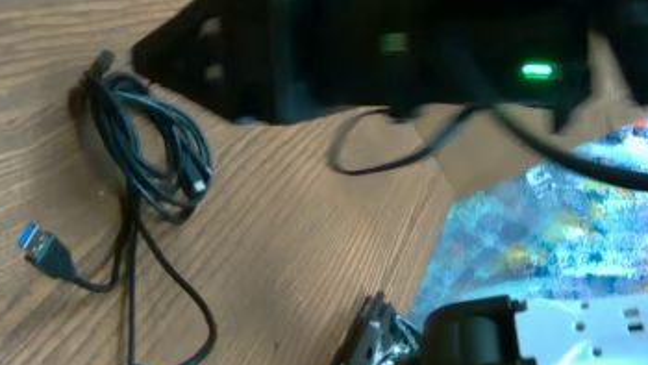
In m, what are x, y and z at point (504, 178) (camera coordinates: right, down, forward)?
(0.276, -0.006, 0.958)

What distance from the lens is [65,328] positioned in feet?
1.091

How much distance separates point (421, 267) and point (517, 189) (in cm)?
28.7

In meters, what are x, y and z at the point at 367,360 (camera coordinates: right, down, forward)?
(0.036, 0.152, 0.519)

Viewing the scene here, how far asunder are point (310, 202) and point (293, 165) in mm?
41

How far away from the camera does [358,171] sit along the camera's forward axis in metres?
0.727

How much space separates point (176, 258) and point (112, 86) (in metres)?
0.134

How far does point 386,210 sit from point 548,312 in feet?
1.154

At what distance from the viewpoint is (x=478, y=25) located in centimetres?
23.8

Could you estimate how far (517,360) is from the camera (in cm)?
38.0

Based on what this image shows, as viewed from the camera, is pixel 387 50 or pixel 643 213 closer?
pixel 387 50

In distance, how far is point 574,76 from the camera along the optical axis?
0.779 ft

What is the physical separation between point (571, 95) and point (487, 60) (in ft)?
0.115

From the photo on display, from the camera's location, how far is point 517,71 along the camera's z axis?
0.240 m

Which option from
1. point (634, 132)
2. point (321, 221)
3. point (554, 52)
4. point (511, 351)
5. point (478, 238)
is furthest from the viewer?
point (478, 238)

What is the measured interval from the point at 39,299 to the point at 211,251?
15.3 cm

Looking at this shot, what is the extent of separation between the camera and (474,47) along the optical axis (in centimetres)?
24.1

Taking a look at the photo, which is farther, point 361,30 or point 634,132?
point 634,132

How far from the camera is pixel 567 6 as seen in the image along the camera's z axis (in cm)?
22.7

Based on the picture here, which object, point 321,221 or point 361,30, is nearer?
point 361,30

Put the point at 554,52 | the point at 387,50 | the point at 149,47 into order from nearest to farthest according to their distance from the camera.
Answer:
the point at 554,52 → the point at 387,50 → the point at 149,47

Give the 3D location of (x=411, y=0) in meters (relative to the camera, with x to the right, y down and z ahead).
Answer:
(0.035, -0.074, 0.249)

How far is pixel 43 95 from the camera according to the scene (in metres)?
0.392
